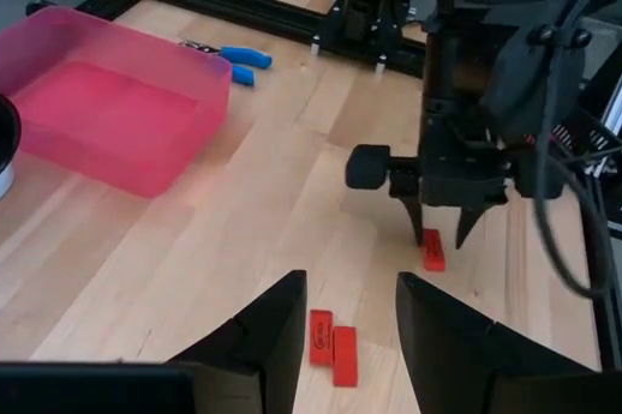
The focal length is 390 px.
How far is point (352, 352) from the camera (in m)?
0.33
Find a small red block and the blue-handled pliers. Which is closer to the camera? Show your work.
Small red block: pixel (346, 337), depth ≈ 34.1 cm
Blue-handled pliers: pixel (241, 55), depth ≈ 56.1 cm
Compare the depths: 34.1 < 56.1
Closer: small red block
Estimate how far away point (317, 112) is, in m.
0.53
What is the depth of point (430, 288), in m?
0.09
